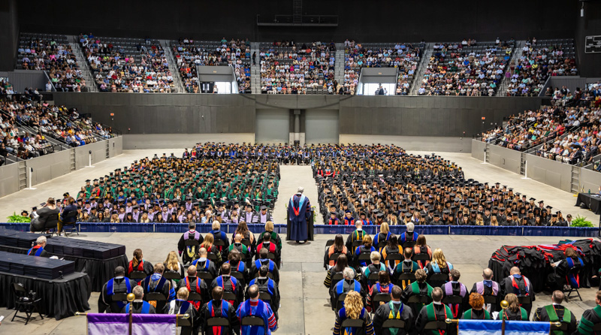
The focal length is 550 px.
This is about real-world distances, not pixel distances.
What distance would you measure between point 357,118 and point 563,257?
34514mm

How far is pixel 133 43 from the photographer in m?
47.4

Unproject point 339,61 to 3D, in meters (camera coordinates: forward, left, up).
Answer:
(48.84, -3.51, 9.45)

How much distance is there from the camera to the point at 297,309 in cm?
1008

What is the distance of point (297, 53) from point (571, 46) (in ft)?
74.3

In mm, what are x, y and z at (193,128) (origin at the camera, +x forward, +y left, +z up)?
(43906, 8557, 3153)

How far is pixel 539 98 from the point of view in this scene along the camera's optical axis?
41094 mm

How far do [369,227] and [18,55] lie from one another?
3625 cm

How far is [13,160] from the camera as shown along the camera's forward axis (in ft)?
83.4

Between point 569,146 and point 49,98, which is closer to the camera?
point 569,146

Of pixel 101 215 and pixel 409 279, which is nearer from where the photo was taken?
pixel 409 279

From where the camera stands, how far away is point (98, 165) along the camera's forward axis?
33469 mm

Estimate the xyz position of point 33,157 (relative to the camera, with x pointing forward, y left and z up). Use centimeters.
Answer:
(2694, 1310, 50)

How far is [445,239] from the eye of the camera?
15.1m

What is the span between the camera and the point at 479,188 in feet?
71.5

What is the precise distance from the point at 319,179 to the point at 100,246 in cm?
1565

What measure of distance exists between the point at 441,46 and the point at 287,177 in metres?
25.4

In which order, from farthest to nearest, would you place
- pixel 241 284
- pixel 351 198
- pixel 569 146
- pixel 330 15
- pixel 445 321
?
pixel 330 15
pixel 569 146
pixel 351 198
pixel 241 284
pixel 445 321

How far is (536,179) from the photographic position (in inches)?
1168

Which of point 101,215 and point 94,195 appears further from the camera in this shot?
point 94,195

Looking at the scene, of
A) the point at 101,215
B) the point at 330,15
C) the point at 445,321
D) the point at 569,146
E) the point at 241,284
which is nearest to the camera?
the point at 445,321

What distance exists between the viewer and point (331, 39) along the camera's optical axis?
50.5 m

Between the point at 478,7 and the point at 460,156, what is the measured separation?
15837mm
